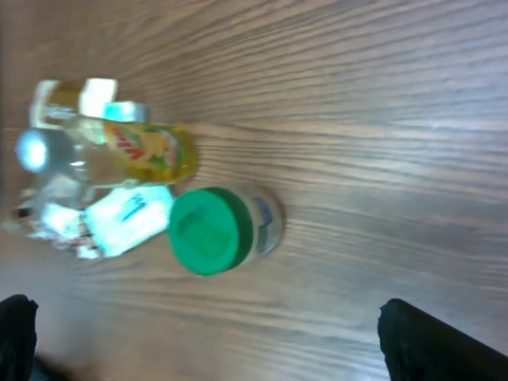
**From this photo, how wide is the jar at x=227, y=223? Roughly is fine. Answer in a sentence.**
Side to side, the width of the jar at x=227, y=223 is about 6 cm.

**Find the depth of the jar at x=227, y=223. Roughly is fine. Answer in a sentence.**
In camera coordinates, the jar at x=227, y=223 has a depth of 24 cm.

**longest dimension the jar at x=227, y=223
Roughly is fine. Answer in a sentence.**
The overall length of the jar at x=227, y=223 works out to 10 cm.

